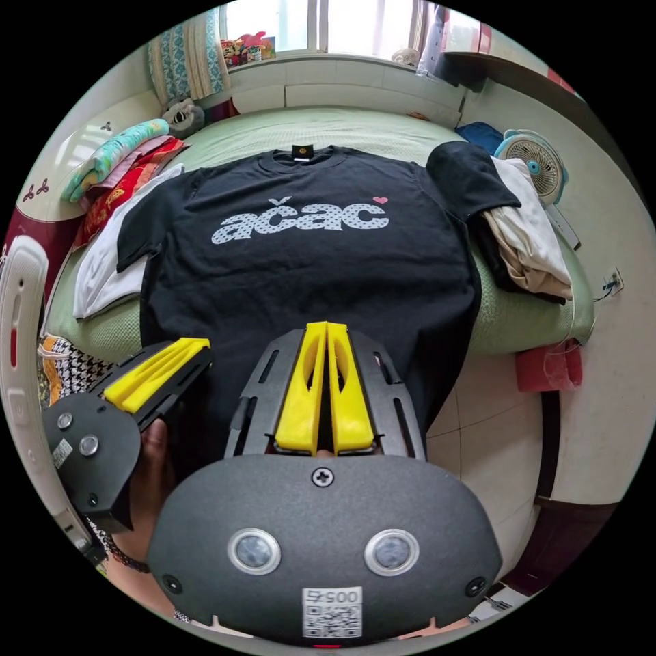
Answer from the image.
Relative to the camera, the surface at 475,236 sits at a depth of 25 cm.
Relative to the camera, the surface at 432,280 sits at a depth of 24 cm.
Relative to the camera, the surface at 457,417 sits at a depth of 64 cm.
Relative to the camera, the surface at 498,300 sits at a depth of 24 cm.
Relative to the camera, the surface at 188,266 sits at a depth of 26 cm.
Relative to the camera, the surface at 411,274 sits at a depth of 24 cm.
